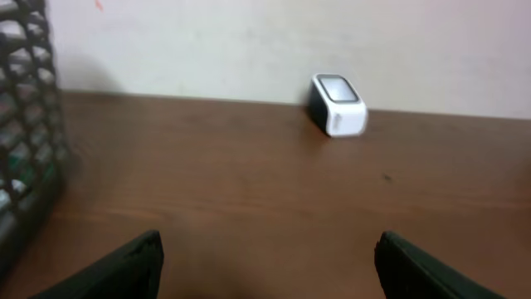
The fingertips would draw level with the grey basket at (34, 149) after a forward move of 167 mm.
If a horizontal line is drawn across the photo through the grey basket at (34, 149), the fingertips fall below it.
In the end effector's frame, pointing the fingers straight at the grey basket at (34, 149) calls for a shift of 232 mm to the left and 44 mm down.
